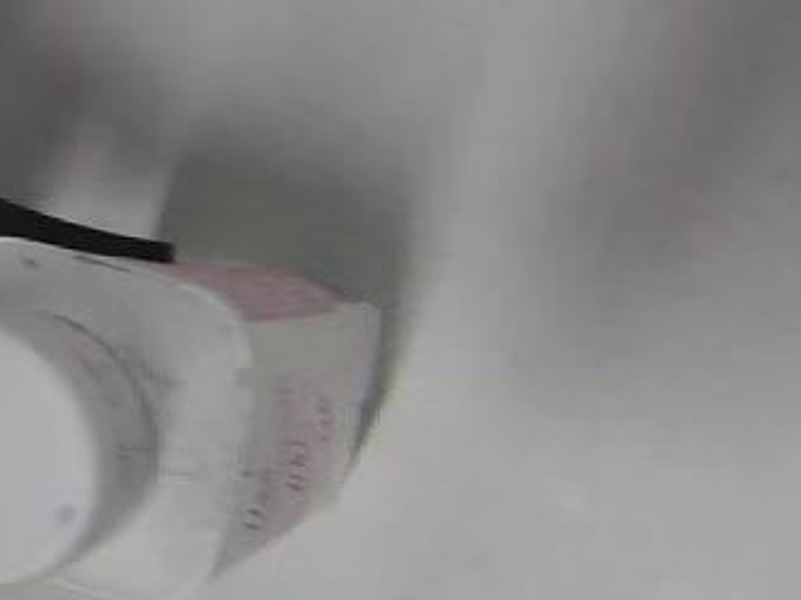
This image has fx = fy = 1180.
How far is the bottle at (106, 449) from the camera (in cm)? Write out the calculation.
Real size ≈ 5.5 cm
Edge pixels: (88, 592), (131, 261)
Apparent size = √((131 − 88)² + (592 − 261)²) = 334 px
Depth = focal length × real size / apparent size = 1180 × 5.5 / 334 = 19.4 cm
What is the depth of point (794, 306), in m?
0.26
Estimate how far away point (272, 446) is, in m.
0.21
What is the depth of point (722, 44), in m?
0.25
